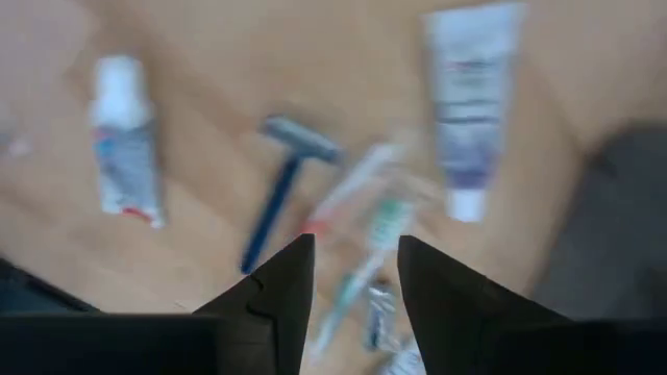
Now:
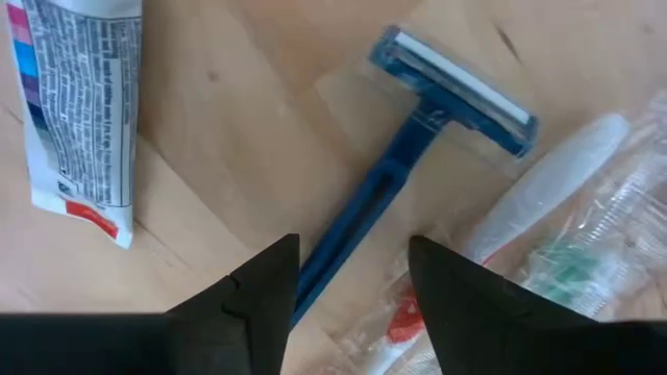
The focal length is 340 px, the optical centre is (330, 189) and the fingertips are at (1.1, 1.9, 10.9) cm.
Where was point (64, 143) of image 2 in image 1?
[122, 180]
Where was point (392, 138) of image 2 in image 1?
[283, 165]
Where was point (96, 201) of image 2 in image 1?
[138, 205]
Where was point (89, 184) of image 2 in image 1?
[134, 198]
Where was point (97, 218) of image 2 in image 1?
[140, 213]
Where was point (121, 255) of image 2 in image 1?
[155, 233]
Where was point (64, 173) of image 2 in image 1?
[121, 193]
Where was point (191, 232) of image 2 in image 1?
[194, 216]
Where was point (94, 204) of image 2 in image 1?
[137, 207]
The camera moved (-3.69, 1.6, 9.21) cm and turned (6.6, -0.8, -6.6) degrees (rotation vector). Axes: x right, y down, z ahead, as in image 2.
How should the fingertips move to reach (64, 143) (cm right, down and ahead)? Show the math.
In image 1: (122, 180)
Lens distortion: small
Corrected for the turn = (122, 180) rotated by (-6.6, 0.8, 6.6) degrees = (129, 196)
Parallax in x = 129 - 64 = 65 px
Pixels from centre = 129 - 330 = -201 px
Depth = (focal length * move right - pixels from centre * move ahead) / parallax = (340 * (-3.69) - (-201) * 9.21) / 65 = (-1254.6 - (-1851.21)) / 65 = 596.61 / 65 = 9.2 cm
Right of the camera = (x - centre x) * depth / focal length = (64 - 330) * 9.2 / 340 = -7.2 cm
Down from the camera = (y - centre y) * depth / focal length = (143 - 189) * 9.2 / 340 = -1.2 cm
From the fingertips = (right, down, depth) - fingertips = (-7.2, -1.2, 9.2) - (1.1, 1.9, 10.9) = (-8.3, -3.1, -1.7) cm
Between the fingers? no
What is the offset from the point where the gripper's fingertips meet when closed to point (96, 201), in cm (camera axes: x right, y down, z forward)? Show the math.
In image 1: (138, 205)
Lens distortion: small
Corrected for the turn = (138, 205) rotated by (-6.6, 0.8, 6.6) degrees = (140, 222)
Parallax in x = 140 - 96 = 44 px
Pixels from centre = 140 - 330 = -190 px
Depth = (focal length * move right - pixels from centre * move ahead) / parallax = (340 * (-3.69) - (-190) * 9.21) / 44 = (-1254.6 - (-1749.9)) / 44 = 495.3 / 44 = 11.3 cm
Right of the camera = (x - centre x) * depth / focal length = (96 - 330) * 11.3 / 340 = -7.8 cm
Down from the camera = (y - centre y) * depth / focal length = (201 - 189) * 11.3 / 340 = 0.4 cm
From the fingertips = (right, down, depth) - fingertips = (-7.8, 0.4, 11.3) - (1.1, 1.9, 10.9) = (-8.9, -1.5, 0.4) cm
Between the fingers? no
